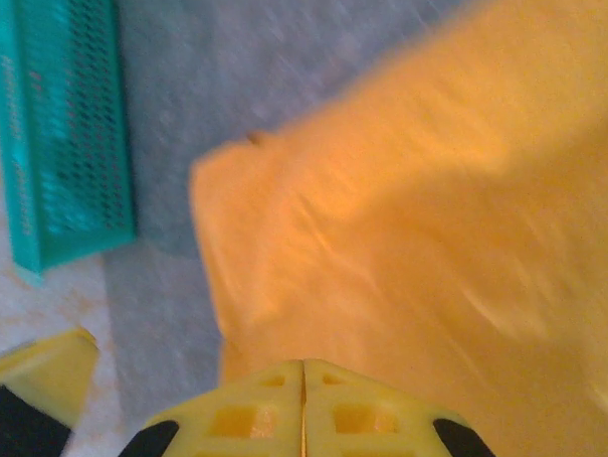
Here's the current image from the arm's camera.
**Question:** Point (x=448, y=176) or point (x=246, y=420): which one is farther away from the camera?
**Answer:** point (x=448, y=176)

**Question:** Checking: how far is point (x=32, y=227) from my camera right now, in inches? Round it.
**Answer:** about 14 inches

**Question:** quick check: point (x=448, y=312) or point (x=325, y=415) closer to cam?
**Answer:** point (x=325, y=415)

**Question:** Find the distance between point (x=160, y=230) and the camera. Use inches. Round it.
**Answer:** about 16 inches

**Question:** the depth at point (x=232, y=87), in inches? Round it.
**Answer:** about 11 inches

